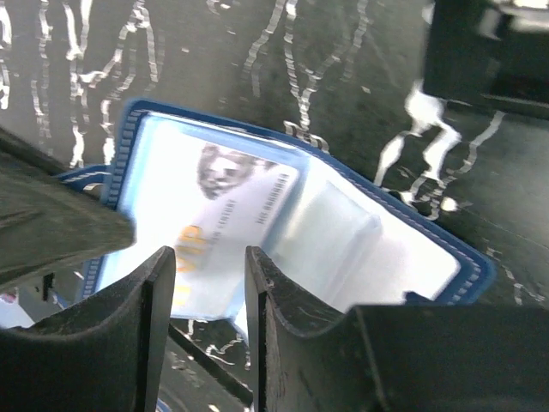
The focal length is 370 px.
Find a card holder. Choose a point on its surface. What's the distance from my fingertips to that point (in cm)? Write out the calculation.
Where the fingertips would meet: pixel (207, 254), depth ≈ 14.9 cm
Card holder: pixel (222, 186), depth ≈ 14.6 cm
Forward = object depth − fingertip depth = 14.6 − 14.9 = -0.3 cm
Right of the fingertips ≈ 0.6 cm
Down from the fingertips ≈ -2.7 cm
Distance = √(forward² + right² + down²) = √((-0.3)² + 0.6² + (-2.7)²) = 2.8 cm
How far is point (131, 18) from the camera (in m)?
0.20
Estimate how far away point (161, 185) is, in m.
0.14
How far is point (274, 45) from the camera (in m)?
0.16
